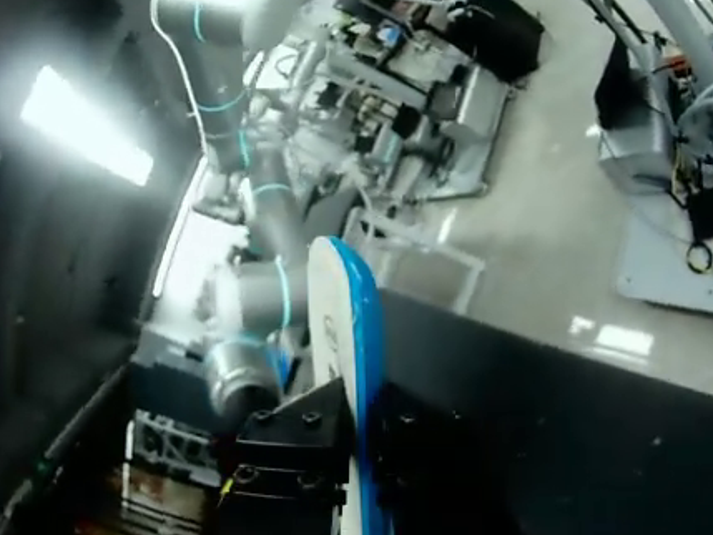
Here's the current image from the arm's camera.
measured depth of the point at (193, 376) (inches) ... 65.3
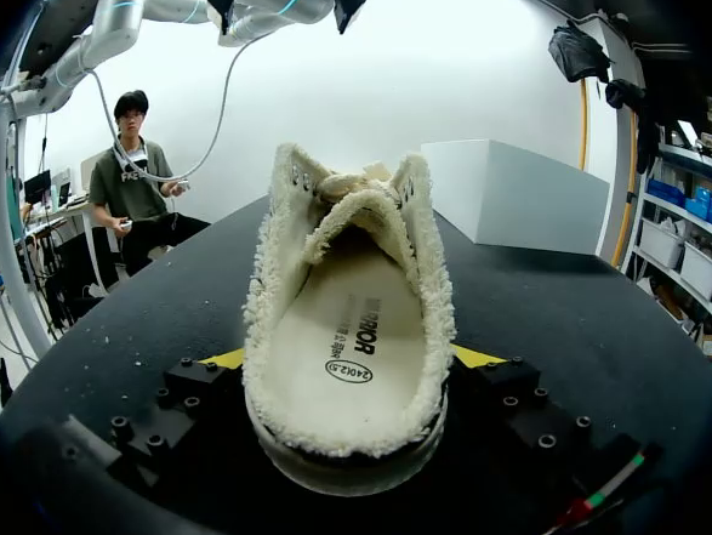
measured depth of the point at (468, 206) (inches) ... 13.2
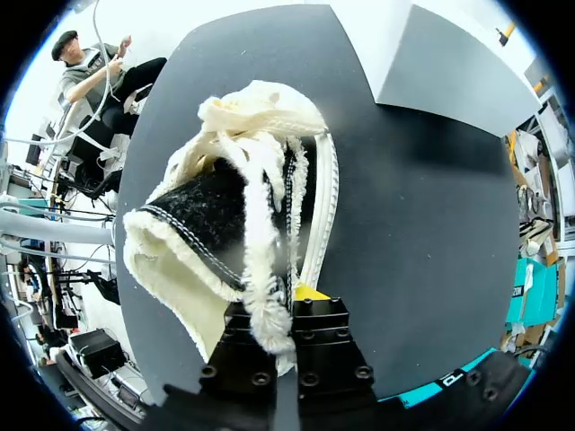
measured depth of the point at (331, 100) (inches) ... 7.4
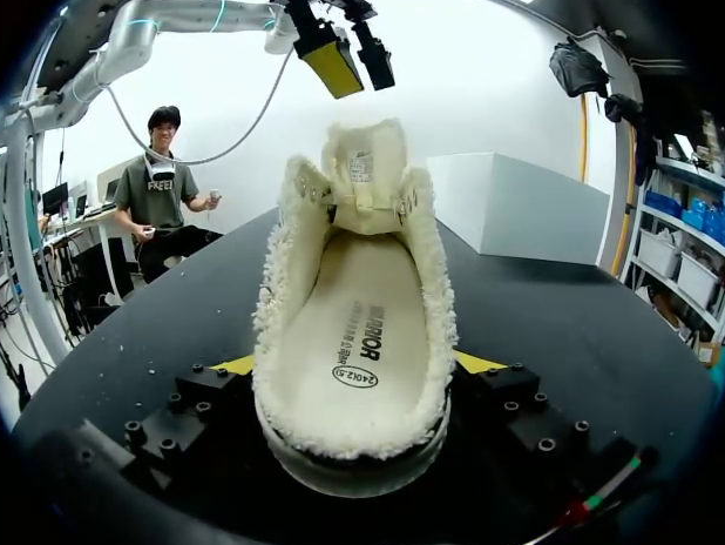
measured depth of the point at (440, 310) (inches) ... 3.3
